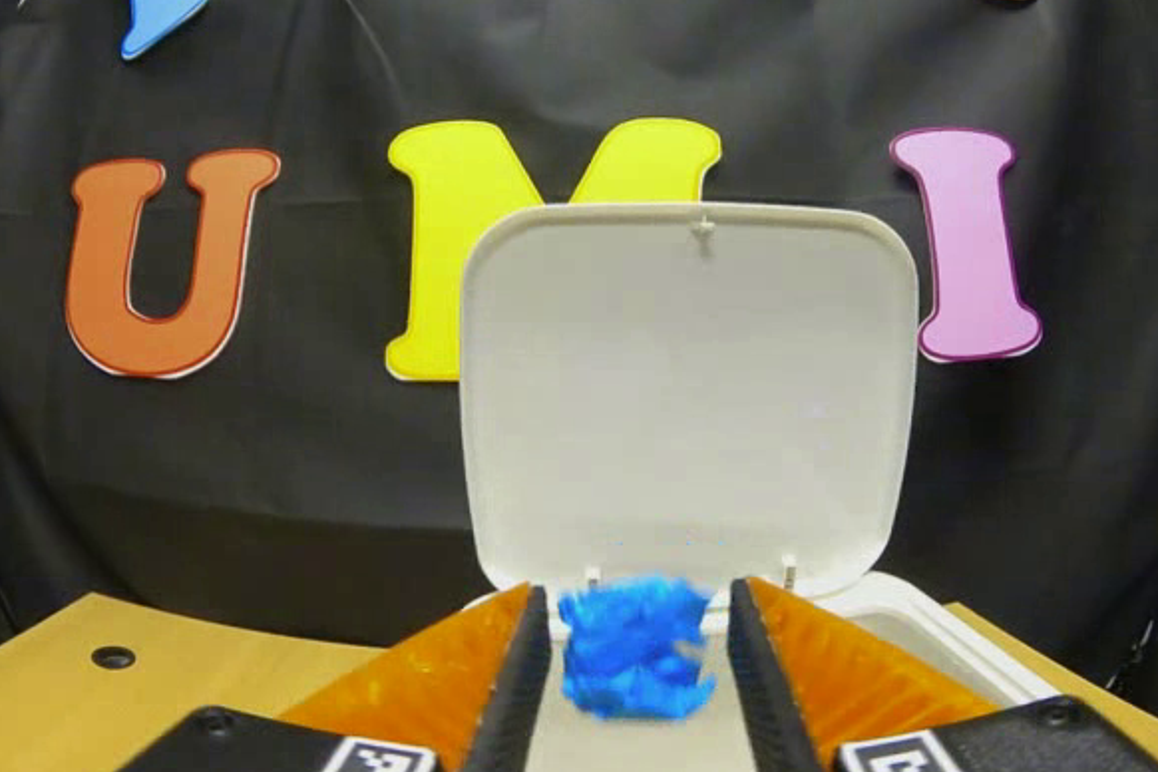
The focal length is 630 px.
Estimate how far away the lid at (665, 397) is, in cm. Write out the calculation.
Actual size ≈ 19.4 cm
Edges: (461, 394), (913, 401)
Size in pixels = √((913 − 461)² + (401 − 394)²) = 452 px
Distance = focal length × actual size ÷ size in pixels = 630 × 19.4 ÷ 452 = 27.0 cm
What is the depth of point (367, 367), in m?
0.606
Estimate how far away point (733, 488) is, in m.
0.263
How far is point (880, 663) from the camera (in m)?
0.092
